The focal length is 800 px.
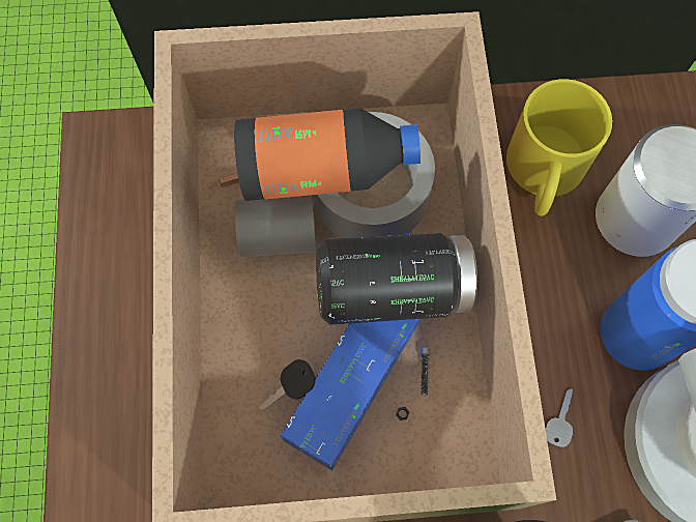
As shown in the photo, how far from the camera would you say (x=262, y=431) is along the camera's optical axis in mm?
648

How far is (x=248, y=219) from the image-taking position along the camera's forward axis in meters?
0.66

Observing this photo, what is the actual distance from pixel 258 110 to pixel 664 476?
462 millimetres

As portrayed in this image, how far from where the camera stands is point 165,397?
540 millimetres

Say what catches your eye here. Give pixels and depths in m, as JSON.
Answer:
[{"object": "bottle", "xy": [319, 152], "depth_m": 0.585}, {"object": "jar", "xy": [677, 303], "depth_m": 0.534}, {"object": "cylinder", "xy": [274, 226], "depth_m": 0.658}, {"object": "key", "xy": [293, 382], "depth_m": 0.628}]

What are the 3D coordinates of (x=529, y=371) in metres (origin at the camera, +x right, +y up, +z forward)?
(0.124, -0.075, 0.546)

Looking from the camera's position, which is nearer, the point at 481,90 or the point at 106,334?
the point at 481,90

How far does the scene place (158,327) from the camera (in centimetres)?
55.7

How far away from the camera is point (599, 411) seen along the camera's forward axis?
656mm

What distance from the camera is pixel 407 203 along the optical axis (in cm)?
66.4

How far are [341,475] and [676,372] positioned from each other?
0.28 meters

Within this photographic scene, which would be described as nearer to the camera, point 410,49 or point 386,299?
point 386,299

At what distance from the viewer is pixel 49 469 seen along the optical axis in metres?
0.64

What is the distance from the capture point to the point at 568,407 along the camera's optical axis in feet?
2.15

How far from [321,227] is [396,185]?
0.256 ft

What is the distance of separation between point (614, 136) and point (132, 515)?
53.5 centimetres

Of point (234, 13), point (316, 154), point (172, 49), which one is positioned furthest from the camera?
point (234, 13)

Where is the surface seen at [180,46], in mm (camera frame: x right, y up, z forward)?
(-132, 170, 638)
